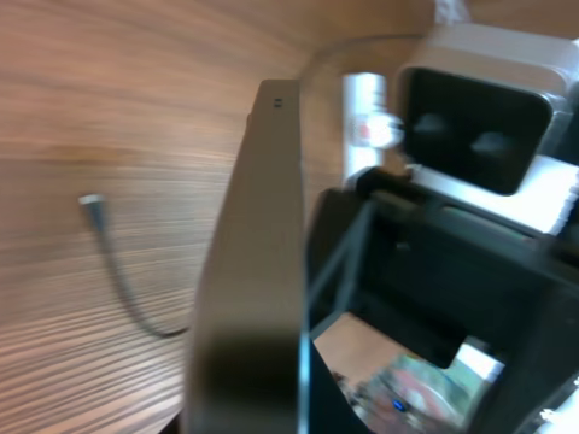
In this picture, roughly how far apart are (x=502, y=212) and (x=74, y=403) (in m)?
0.354

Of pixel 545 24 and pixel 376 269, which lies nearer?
pixel 376 269

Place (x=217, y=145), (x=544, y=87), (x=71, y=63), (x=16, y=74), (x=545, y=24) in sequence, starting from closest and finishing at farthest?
(x=544, y=87)
(x=16, y=74)
(x=71, y=63)
(x=217, y=145)
(x=545, y=24)

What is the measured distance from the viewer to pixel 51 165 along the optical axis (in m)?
0.285

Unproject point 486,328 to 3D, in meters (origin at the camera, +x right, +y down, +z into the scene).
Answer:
(0.073, 0.042, 0.148)

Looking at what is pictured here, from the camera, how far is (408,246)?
15.5 cm

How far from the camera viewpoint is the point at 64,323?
308 mm

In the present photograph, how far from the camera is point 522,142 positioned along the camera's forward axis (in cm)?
11.5

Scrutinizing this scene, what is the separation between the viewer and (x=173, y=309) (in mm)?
389

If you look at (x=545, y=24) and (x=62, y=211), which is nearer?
(x=62, y=211)

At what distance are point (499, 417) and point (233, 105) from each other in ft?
1.223

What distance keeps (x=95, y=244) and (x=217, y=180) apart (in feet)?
0.459

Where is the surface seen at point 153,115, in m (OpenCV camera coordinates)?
(-0.122, -0.091, 0.345)

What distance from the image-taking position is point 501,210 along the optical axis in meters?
0.163

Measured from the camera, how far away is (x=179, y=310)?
0.395 m

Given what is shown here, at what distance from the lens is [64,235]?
0.299 m

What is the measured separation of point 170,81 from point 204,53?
0.163 ft
